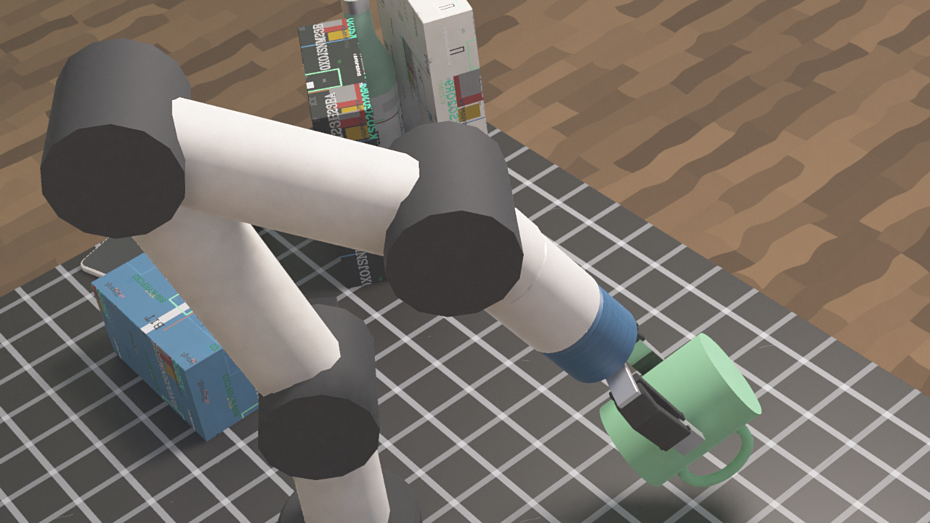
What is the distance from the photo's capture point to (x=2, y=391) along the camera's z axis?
1623 mm

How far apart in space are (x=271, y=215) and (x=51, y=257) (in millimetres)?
2084

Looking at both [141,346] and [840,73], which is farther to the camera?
[840,73]

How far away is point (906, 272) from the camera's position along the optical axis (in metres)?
2.787

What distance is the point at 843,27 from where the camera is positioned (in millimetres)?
3382

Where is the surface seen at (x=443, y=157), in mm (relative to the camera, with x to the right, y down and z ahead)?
(-15, -74, 1124)

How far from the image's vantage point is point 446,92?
5.286 ft

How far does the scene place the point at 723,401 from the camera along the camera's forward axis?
1302mm

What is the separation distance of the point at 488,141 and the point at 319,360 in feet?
0.743

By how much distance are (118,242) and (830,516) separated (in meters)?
0.847

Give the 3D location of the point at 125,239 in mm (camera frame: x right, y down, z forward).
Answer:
(-382, -25, 1778)

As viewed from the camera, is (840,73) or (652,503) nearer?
(652,503)

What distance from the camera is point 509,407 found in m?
1.528

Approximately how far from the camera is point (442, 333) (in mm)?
1616

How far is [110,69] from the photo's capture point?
1.096 metres

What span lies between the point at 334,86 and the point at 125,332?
12.65 inches

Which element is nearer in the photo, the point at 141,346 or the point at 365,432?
the point at 365,432
